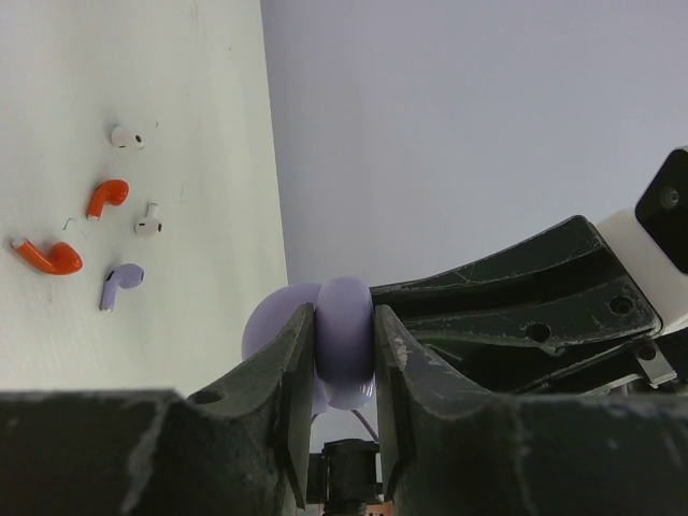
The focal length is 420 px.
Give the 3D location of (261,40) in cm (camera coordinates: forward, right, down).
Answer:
(63.1, -13.5, -32.8)

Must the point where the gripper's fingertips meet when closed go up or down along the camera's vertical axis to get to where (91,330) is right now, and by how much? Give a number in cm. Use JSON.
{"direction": "down", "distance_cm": 2.1}

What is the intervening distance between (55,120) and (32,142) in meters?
0.020

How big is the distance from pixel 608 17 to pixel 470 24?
21.9 centimetres

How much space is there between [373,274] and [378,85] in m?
0.334

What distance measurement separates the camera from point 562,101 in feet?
2.288

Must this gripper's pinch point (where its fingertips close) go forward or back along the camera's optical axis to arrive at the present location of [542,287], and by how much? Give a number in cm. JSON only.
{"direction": "forward", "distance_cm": 3.5}

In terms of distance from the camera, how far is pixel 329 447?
0.552 meters

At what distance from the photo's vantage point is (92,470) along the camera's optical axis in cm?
3.0

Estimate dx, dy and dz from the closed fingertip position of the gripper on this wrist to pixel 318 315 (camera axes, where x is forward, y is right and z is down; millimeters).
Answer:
(-8, -8, 0)

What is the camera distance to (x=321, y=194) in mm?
755

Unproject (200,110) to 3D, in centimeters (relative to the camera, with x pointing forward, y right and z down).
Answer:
(38.7, -13.9, -13.6)

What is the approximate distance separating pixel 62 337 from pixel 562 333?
229mm

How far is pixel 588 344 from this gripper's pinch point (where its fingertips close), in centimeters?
10.3

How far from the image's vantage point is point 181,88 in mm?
347

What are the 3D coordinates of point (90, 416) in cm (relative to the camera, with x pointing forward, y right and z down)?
(3.3, -2.1, 1.3)

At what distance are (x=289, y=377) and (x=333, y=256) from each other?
70.3cm

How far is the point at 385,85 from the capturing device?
0.703 m

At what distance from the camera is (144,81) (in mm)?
291

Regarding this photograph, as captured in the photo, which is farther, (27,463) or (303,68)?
(303,68)

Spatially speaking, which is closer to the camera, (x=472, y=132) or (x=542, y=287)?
(x=542, y=287)

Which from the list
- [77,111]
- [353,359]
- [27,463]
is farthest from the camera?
[77,111]

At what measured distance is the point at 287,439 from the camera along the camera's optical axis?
0.072 metres

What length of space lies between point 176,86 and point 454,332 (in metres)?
0.305

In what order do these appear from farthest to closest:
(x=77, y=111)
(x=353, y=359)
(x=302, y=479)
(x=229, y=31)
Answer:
(x=229, y=31) → (x=77, y=111) → (x=353, y=359) → (x=302, y=479)

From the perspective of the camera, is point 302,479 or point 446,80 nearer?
point 302,479

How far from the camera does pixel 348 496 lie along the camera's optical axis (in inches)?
19.95
